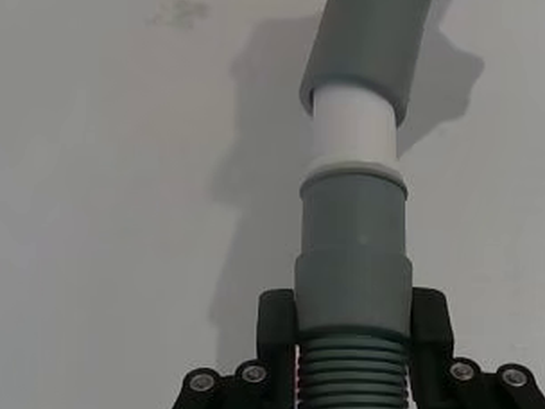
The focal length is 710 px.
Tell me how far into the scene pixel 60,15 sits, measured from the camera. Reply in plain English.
Along the camera's viewing axis, pixel 60,15 is 38.6 cm out.
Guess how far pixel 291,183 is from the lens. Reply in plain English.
Pixel 291,183 sits 31.2 cm from the camera.
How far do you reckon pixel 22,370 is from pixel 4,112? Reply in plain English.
Straight-line distance, pixel 22,370 to pixel 4,112: 13.5 cm.
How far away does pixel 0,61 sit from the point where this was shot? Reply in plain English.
In camera coordinates, pixel 0,61 has a depth of 37.0 cm.
